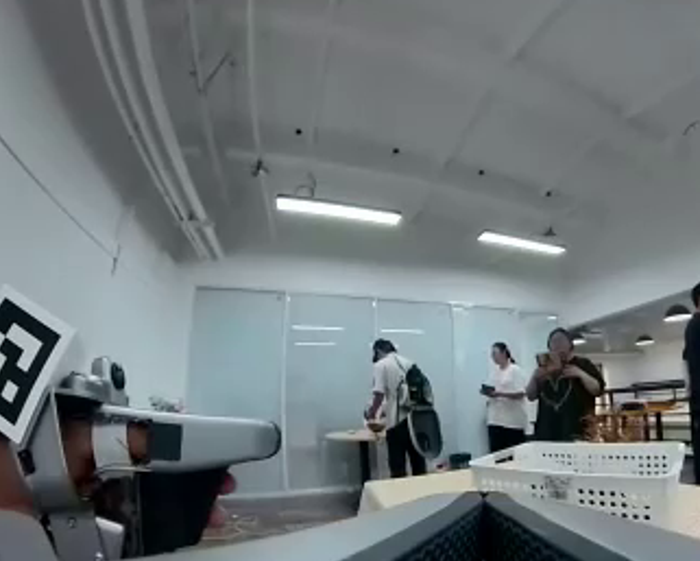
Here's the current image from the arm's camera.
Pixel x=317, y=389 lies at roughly 3.73 m from the camera.
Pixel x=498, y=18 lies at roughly 1.97 m from the camera.
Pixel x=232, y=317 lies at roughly 3.91 m from the camera.
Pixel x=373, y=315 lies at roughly 4.09 m from the camera.
